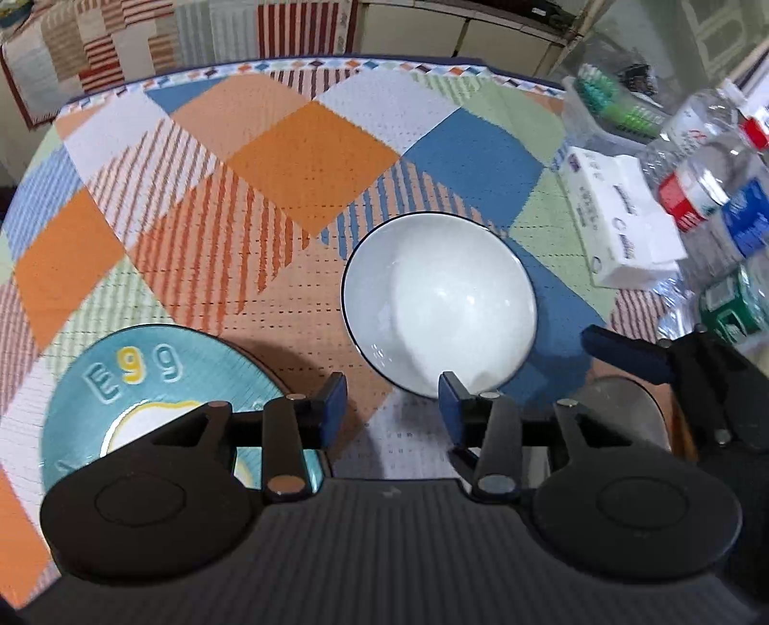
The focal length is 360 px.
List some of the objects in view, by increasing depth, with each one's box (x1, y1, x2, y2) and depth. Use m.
- teal round plate: [41, 325, 323, 491], 0.183 m
- white bowl: [341, 213, 536, 398], 0.194 m
- white tissue pack: [558, 148, 686, 289], 0.260 m
- patchwork cloth: [0, 58, 661, 605], 0.276 m
- clear plastic container: [574, 63, 668, 143], 0.295 m
- clear plastic container: [561, 77, 645, 156], 0.352 m

